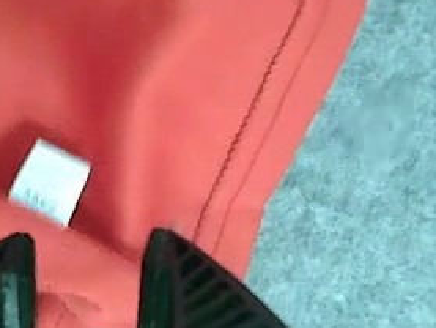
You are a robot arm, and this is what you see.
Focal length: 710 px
please estimate depth for the surface at x=167, y=253
Give it in centimetres.
=> roughly 11.9 cm
Guess how far the small white tag at x=46, y=180 is from the lens. Give it in centimetres.
=> roughly 17.6 cm
Between the small white tag at x=46, y=180 and the surface at x=194, y=4, how far is it, in centimetres?
=> roughly 5.7 cm
what depth is the surface at x=194, y=4 at
Give it in centimetres.
=> roughly 16.7 cm
What is the depth value of the surface at x=299, y=95, in centimetres?
=> roughly 18.7 cm
